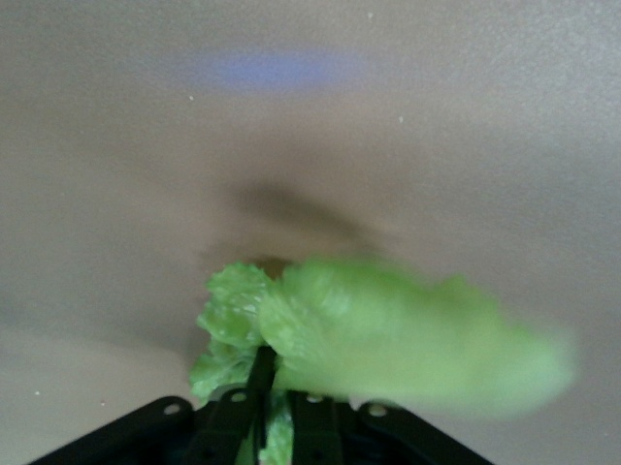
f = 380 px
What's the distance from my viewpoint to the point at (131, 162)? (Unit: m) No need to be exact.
About 0.12 m from the camera.

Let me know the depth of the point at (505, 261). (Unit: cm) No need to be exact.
The camera is 13 cm from the point at (505, 261).

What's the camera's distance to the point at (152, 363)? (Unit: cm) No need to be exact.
About 17 cm from the camera.

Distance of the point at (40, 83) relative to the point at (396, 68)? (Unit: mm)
107 mm

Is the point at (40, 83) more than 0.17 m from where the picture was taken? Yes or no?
no

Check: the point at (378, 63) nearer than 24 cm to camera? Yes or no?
yes

